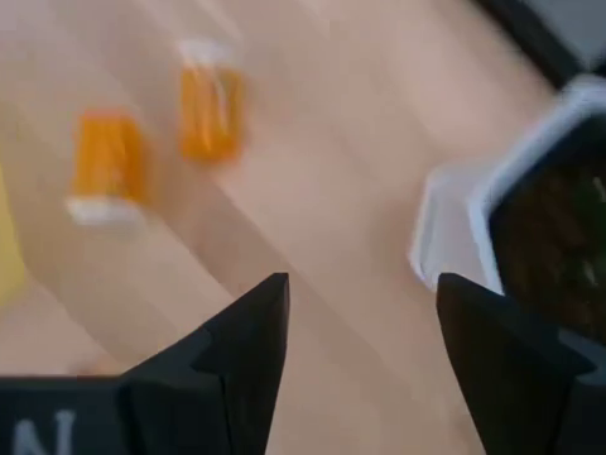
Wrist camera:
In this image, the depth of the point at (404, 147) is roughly 0.310 m.
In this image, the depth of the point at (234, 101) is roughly 0.287 m.
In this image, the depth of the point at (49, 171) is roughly 0.294 m.
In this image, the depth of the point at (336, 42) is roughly 0.308 m.
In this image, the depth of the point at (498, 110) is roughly 0.315 m.
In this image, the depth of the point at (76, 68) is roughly 0.297 m.
